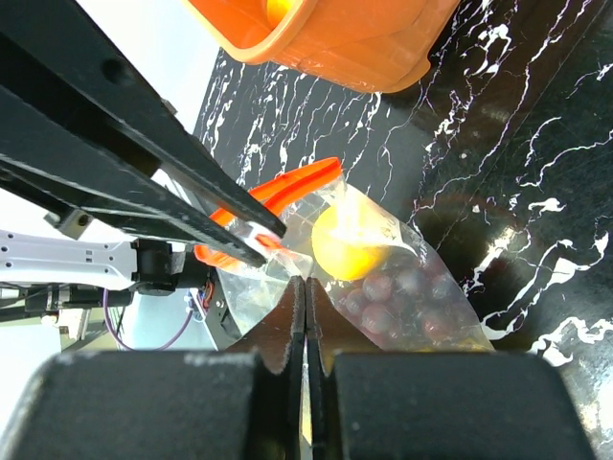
From where this photo was taken, how far away is the spot at 225,143?
(1) 42.9 cm (2) 65.9 cm (3) 27.9 cm (4) 101.4 cm
=> 2
Guess how far the spot at 381,197 is from the lens.
(1) 18.4 cm (2) 39.1 cm
=> 2
The spot at 78,230 or the spot at 166,196, which one's closer?
(1) the spot at 78,230 (2) the spot at 166,196
=> 2
Looking at this photo, what's the depth of the spot at 255,164?
(1) 33.7 cm (2) 58.2 cm
=> 2
depth check: the spot at 595,300 vs the spot at 166,81, which is farther
(1) the spot at 595,300 (2) the spot at 166,81
=> 2
